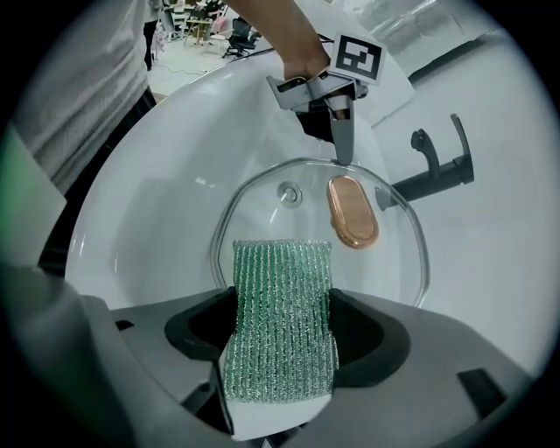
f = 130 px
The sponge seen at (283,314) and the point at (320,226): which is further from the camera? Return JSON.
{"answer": "point at (320,226)"}

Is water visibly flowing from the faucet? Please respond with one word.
No

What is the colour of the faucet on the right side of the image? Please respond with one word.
Black

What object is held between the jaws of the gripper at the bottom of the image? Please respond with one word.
Sponge

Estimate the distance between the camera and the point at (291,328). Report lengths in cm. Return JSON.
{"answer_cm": 7.4}

